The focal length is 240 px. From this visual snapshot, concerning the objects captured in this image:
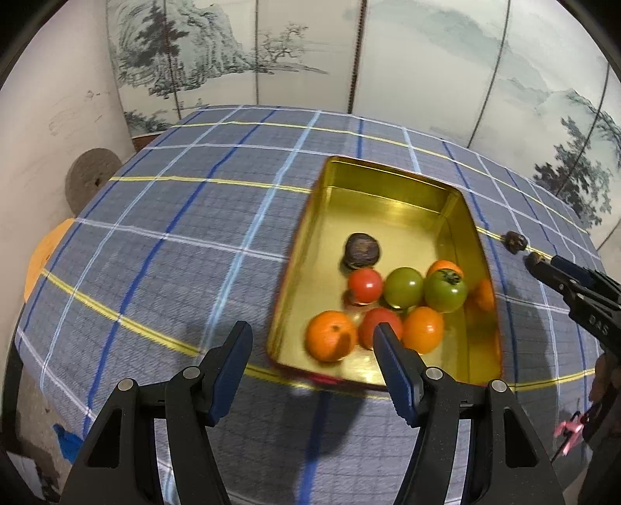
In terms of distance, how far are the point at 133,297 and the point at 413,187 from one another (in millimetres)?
342

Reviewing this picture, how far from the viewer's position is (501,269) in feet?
0.787

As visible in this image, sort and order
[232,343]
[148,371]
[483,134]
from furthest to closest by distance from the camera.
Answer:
[483,134] > [148,371] > [232,343]

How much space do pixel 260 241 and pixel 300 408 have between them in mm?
164

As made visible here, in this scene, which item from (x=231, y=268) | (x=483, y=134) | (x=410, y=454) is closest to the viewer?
(x=410, y=454)

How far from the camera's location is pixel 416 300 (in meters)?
0.183

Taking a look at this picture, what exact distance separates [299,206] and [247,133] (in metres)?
0.241

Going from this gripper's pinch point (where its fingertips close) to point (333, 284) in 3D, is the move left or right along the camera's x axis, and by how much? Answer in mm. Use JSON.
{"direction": "right", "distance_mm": 21}

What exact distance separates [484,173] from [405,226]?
1.098 ft

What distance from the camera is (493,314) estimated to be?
15.3 cm

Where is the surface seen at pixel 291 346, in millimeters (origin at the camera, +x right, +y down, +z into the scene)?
(-16, 66, 180)

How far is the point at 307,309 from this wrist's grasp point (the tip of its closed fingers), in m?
0.070

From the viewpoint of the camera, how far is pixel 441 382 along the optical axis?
0.066 meters

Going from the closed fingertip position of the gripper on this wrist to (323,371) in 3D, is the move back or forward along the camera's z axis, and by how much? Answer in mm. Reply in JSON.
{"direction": "forward", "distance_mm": 40}

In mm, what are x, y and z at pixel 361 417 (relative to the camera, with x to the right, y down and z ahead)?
(38, 116, 150)

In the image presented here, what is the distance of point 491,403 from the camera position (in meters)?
0.051

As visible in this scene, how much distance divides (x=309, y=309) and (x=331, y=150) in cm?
28.2

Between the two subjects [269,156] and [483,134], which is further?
[483,134]

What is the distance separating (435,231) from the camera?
0.878 feet

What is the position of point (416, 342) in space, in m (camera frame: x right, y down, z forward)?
(0.081, 0.061, 0.163)

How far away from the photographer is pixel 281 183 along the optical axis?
0.301 m

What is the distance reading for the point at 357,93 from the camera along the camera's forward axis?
2.250 feet

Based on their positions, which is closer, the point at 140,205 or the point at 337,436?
the point at 337,436

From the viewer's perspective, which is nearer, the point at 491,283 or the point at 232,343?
the point at 232,343

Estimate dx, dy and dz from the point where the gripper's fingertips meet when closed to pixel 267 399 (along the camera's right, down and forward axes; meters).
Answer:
(-0.032, 0.067, 0.024)

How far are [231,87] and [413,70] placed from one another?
2.704ft

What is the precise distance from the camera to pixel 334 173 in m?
0.275
